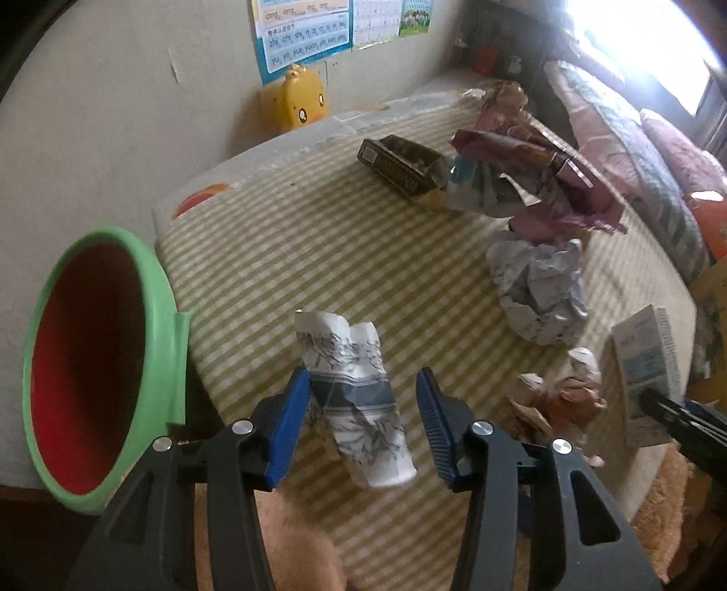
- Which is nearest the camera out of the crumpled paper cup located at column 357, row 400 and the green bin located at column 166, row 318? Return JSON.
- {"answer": "crumpled paper cup"}
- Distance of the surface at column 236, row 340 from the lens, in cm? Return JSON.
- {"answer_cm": 16.4}
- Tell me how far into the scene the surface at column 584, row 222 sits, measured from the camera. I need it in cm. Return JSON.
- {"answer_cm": 15.0}
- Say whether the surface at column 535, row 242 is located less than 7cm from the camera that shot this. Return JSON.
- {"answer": false}
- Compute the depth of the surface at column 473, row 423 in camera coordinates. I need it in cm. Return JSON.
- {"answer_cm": 7.7}
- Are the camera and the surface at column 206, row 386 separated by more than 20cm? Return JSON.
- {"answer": false}
